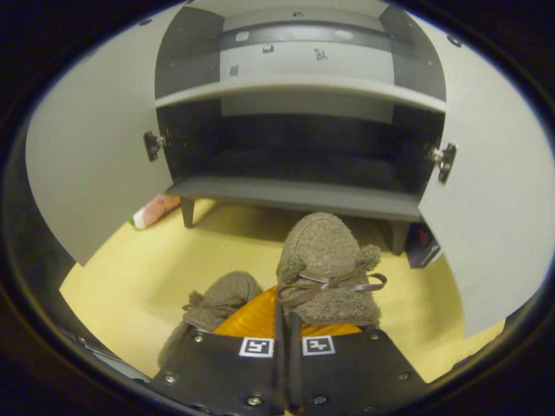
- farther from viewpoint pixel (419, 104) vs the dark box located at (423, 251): The dark box located at (423, 251)
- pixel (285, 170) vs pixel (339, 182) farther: Pixel (285, 170)
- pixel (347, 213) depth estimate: 9.8 inches
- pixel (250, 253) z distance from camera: 13.3 inches
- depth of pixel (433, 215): 7.4 inches
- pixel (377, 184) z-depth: 12.2 inches
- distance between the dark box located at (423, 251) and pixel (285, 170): 12.5 inches
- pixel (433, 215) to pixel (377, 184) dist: 5.5 inches
